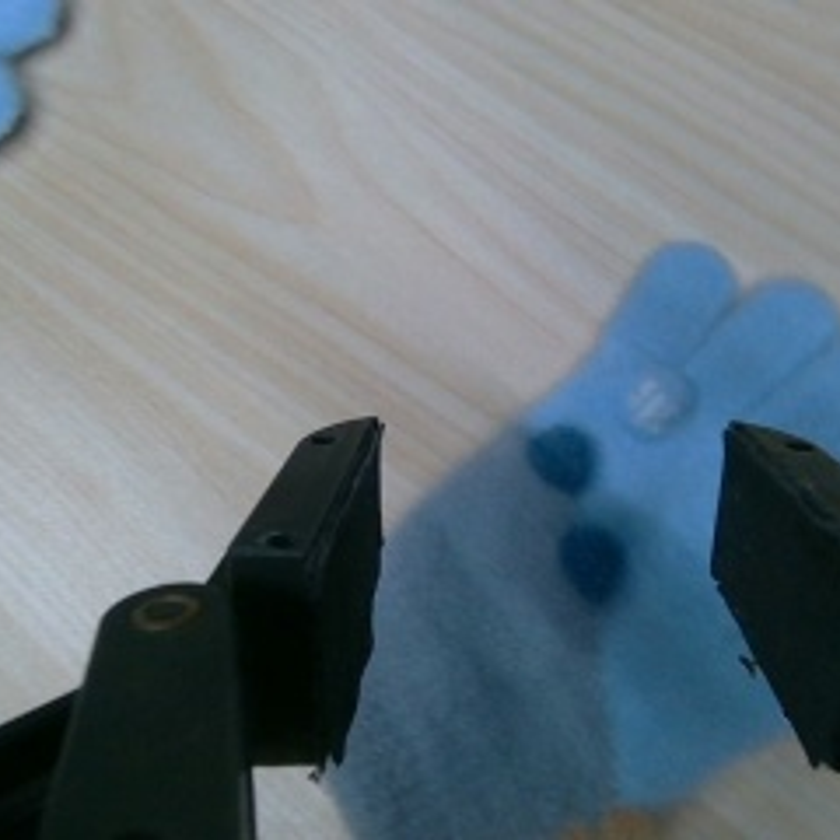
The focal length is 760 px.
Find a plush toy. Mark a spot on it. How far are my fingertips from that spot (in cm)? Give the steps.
Where the fingertips would meet: at (535, 464), depth: about 11.2 cm
Plush toy: at (565, 698), depth: about 14.2 cm
Ahead = object depth - fingertip depth = 14.2 - 11.2 = 3.0 cm
Right of the fingertips: about 0.8 cm
Down from the fingertips: about 4.6 cm
Straight-line distance = sqrt(ahead^2 + right^2 + down^2) = sqrt(3.0^2 + 0.8^2 + 4.6^2) = 5.5 cm
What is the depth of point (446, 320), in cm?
15.9
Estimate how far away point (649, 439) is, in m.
0.146
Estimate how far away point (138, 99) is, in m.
0.176
